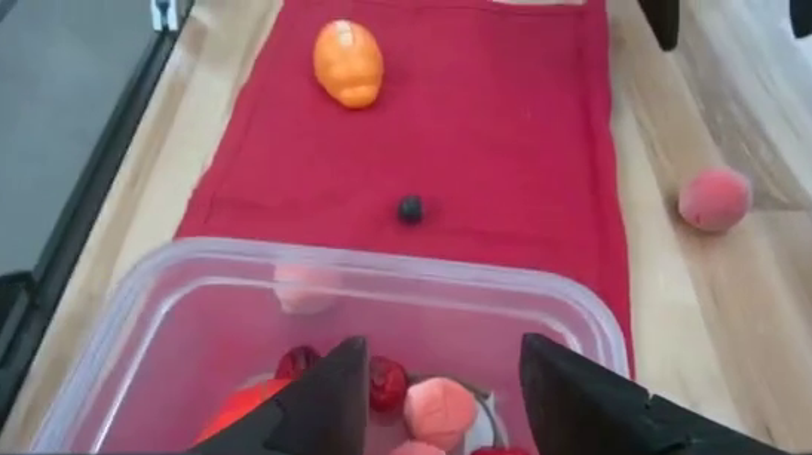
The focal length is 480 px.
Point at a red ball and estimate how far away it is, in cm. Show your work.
Position in the image: (716, 193)
Edges: (715, 169), (715, 231)
Span in pixels = 231 - 169 = 62 px
Actual span ≈ 3.2 cm
Depth = focal length · actual span / span in pixels = 480 · 3.2 / 62 = 24.8 cm
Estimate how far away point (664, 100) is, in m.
0.312
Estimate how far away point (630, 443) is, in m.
0.064
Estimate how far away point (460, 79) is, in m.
0.322
